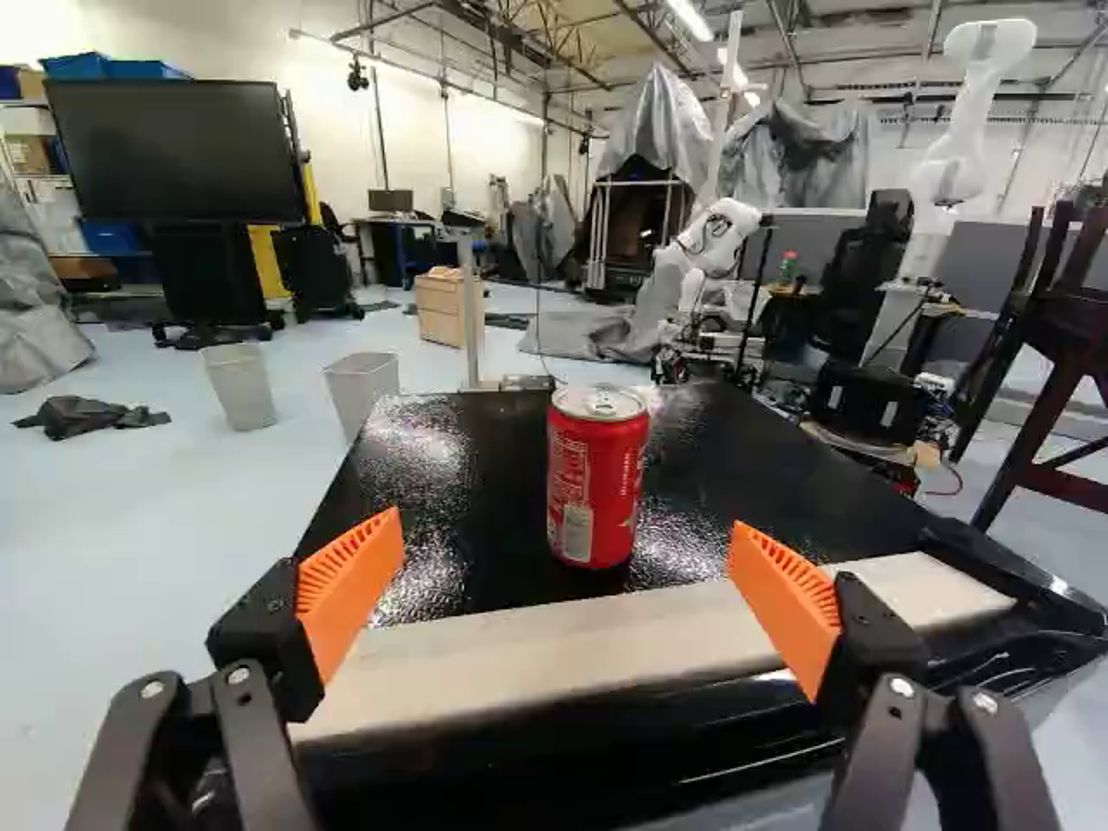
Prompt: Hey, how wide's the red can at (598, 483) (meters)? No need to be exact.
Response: 0.05 meters

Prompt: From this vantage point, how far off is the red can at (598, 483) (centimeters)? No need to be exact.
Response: 23 centimeters

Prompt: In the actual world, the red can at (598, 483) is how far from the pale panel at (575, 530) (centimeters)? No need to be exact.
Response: 4 centimeters

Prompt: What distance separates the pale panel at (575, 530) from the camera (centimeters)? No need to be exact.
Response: 25 centimeters

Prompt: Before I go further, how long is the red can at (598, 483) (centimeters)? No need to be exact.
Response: 11 centimeters

